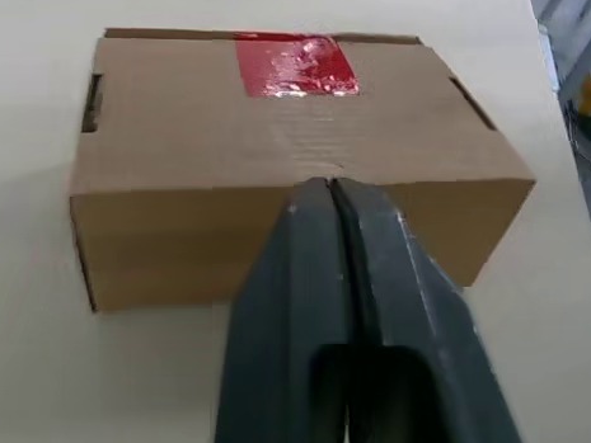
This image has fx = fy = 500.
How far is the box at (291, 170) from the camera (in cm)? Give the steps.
Physical size ≈ 12.5 cm
Edges: (74, 170), (528, 170)
Apparent size = 528 - 74 = 454 px
Distance = focal length · physical size / apparent size = 500 · 12.5 / 454 = 13.8 cm
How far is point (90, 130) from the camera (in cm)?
13.3
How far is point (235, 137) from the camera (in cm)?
13.7
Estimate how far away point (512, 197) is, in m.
0.150
